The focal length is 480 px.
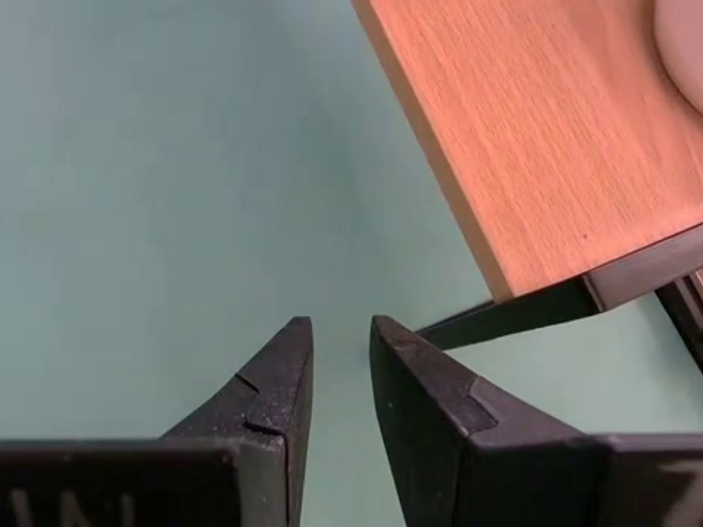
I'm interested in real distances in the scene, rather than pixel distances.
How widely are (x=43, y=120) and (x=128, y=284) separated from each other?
0.12 meters

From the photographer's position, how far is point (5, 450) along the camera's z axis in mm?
32

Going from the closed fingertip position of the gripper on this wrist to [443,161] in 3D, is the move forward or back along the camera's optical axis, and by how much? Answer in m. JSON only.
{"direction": "forward", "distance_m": 0.062}

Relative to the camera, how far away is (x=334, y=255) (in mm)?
313

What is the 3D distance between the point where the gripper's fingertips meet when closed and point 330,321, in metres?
0.19

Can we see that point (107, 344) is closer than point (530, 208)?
No

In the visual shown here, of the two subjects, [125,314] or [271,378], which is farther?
[125,314]

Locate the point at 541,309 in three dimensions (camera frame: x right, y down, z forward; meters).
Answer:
(0.056, 0.014, 0.147)

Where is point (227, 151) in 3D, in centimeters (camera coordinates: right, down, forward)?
(-8.3, -7.5, 31.2)

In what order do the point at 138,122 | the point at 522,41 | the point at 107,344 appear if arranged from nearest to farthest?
1. the point at 522,41
2. the point at 107,344
3. the point at 138,122

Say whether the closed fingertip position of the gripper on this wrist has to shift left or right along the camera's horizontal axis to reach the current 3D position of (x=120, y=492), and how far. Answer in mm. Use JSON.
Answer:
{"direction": "left", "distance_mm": 17}

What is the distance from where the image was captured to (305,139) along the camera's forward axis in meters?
0.33

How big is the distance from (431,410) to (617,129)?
0.16 metres

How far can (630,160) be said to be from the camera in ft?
0.61

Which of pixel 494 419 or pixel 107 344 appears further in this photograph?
pixel 107 344

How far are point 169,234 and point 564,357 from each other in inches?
10.83

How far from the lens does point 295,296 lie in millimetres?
299

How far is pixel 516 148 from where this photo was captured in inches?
6.99

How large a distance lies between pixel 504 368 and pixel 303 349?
0.27 metres

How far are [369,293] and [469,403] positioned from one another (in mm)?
243

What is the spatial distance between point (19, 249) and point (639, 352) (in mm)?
414

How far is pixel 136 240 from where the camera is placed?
28.3cm

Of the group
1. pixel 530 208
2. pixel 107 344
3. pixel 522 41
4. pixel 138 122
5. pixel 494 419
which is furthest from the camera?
pixel 138 122

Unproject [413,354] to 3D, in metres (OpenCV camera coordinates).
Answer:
(0.011, 0.016, 0.085)

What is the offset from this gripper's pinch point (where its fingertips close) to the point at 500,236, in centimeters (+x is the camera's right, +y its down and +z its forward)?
(4.9, -2.8, 5.5)

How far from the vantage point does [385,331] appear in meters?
0.10

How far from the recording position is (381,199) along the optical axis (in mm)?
331
